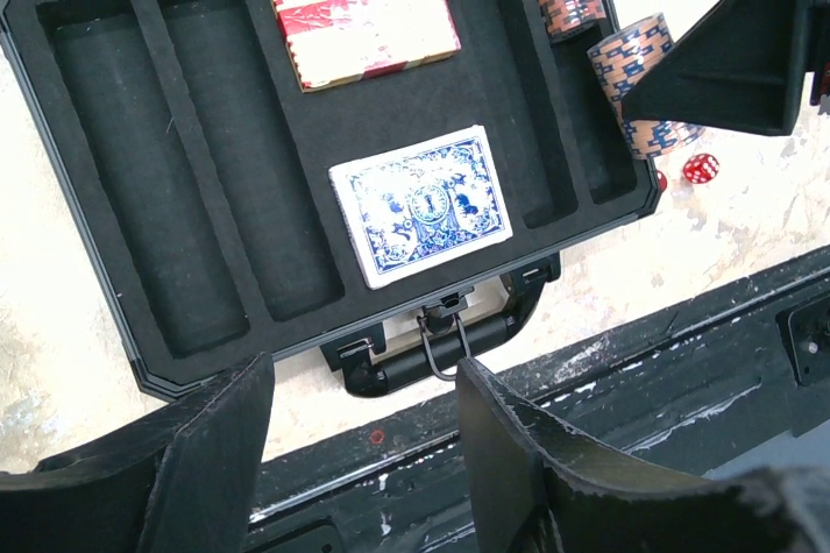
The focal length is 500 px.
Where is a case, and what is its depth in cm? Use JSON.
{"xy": [196, 148], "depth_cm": 24.4}
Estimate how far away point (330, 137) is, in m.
0.262
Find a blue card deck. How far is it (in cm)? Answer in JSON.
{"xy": [418, 192], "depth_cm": 27.1}
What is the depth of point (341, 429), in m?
0.327
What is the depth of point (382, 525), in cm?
33.3
